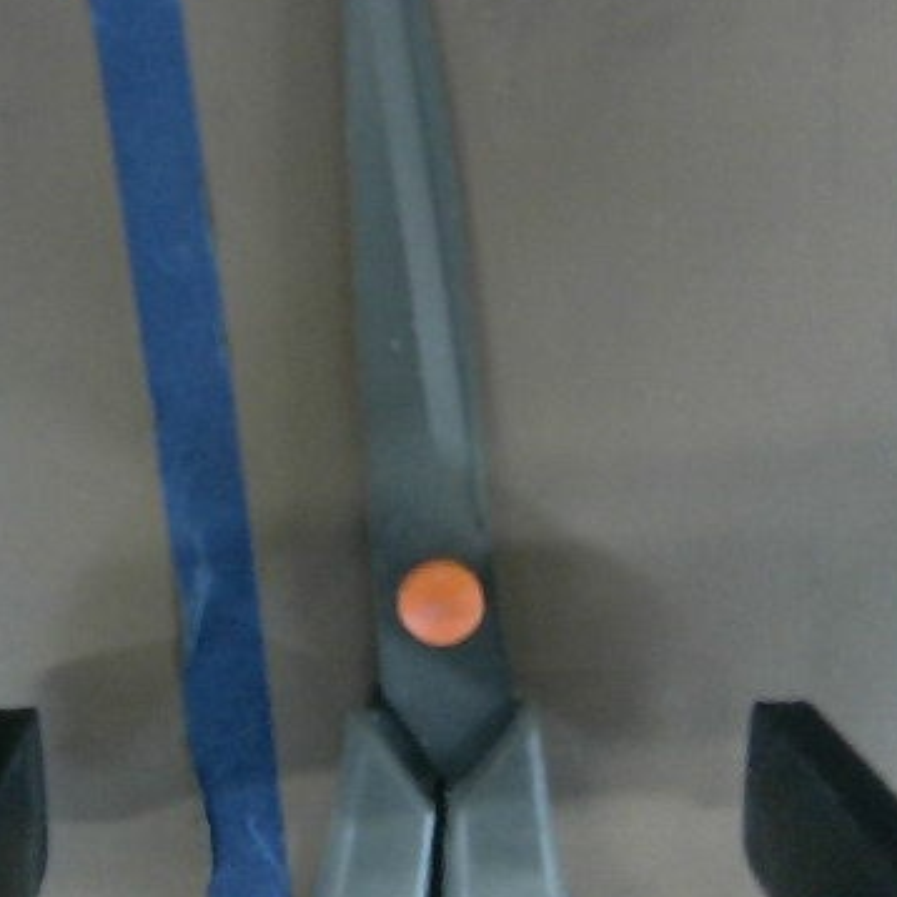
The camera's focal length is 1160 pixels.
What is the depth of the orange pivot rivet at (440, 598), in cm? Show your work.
Actual size ≈ 1.0 cm
Edges: (440, 559), (440, 647)
Apparent size = 647 - 559 = 88 px
Distance = focal length · actual size / apparent size = 1160 · 1.0 / 88 = 13.2 cm
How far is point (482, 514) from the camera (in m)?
0.139
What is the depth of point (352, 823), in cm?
14.2
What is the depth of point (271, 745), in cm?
14.6
